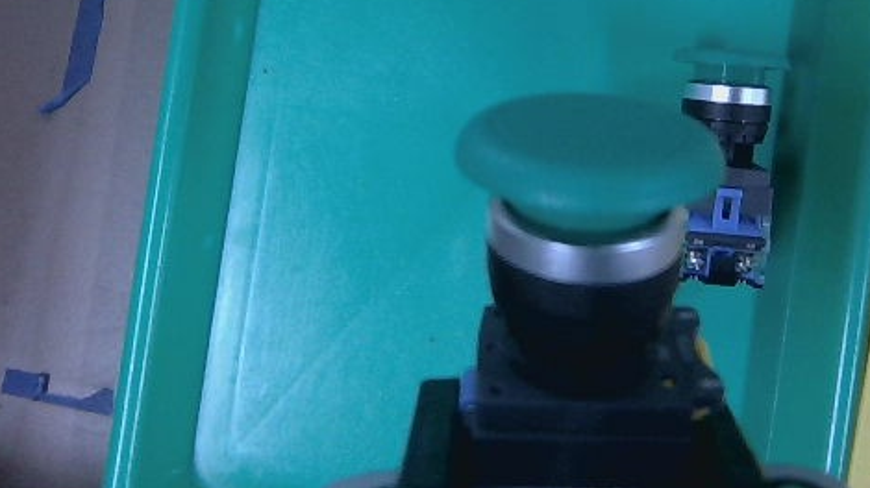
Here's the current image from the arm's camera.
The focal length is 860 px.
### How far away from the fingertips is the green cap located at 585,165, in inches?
2.5 in

